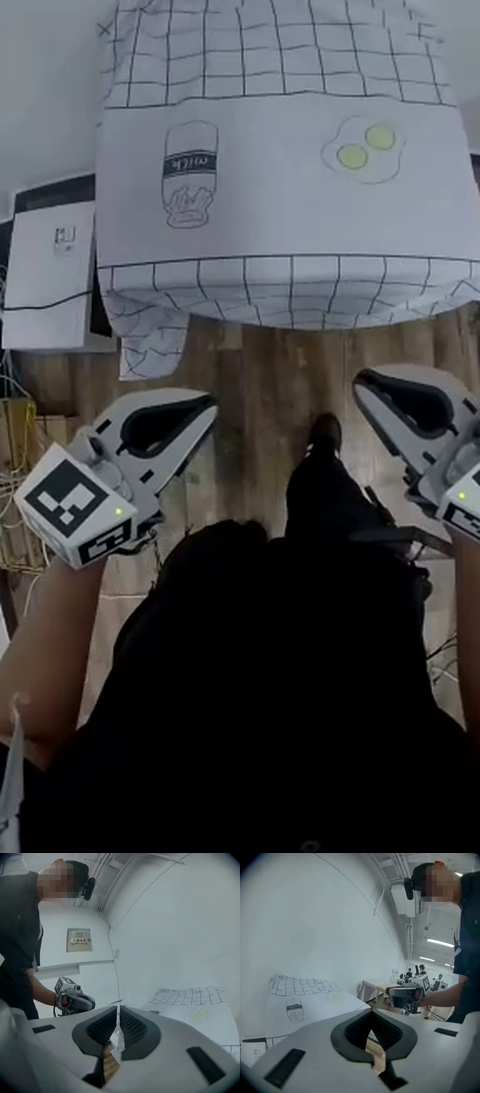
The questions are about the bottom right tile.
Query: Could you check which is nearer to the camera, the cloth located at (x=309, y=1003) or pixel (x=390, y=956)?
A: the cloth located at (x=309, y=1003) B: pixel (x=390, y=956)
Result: A
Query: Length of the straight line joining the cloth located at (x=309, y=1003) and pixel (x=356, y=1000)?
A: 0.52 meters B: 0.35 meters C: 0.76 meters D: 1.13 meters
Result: B
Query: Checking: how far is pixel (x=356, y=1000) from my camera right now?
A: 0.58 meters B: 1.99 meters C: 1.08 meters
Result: A
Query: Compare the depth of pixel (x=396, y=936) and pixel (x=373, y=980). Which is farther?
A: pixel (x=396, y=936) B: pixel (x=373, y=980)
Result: A
